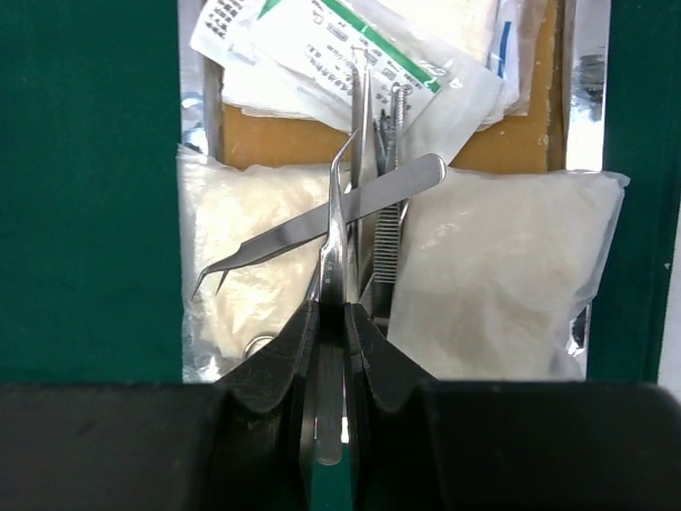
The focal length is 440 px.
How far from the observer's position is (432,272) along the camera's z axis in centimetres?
18.0

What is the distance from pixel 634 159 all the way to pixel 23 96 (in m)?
0.322

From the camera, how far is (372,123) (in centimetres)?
18.8

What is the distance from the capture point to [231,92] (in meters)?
0.208

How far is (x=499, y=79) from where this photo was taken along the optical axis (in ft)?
0.573

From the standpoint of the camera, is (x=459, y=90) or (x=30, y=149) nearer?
(x=459, y=90)

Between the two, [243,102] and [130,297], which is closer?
[243,102]

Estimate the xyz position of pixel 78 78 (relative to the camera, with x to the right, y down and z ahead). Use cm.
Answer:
(-14.8, -10.0, 24.0)

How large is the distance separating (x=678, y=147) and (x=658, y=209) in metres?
0.026

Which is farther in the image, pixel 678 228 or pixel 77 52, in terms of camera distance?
pixel 77 52

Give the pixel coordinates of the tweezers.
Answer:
(336, 224)

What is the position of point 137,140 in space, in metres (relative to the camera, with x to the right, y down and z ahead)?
(-0.112, -0.063, 0.237)

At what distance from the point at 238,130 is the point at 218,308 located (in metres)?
0.090

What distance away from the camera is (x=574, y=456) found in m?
0.030

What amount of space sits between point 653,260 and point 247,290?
0.184 m

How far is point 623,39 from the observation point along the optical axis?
0.181 m

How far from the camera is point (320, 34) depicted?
182 mm

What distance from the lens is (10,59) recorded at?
0.249m
